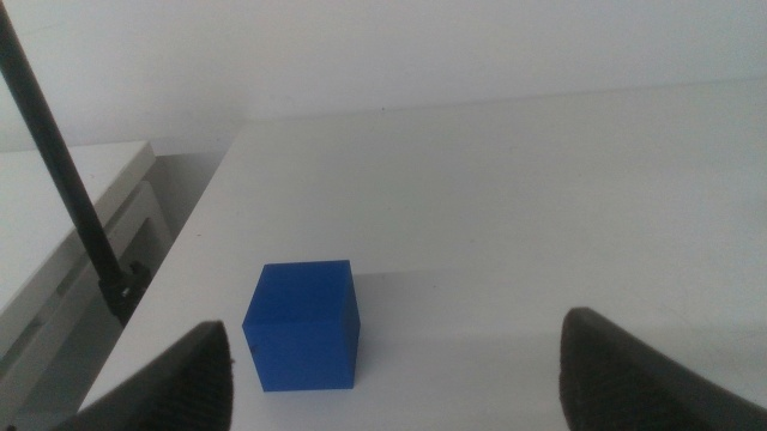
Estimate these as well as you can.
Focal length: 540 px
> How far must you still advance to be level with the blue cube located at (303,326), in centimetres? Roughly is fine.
12cm
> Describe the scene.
A blue cube sits on a plain white table against a pale wall. Two dark gripper fingers reach in from the bottom edge of the view. On the left there is a thin black pole and another white surface.
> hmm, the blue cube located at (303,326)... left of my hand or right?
left
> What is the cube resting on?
The cube is resting on the table.
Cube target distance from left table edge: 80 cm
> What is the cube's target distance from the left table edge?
The target distance is 80 cm.
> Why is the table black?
The table isn't black; it is white.
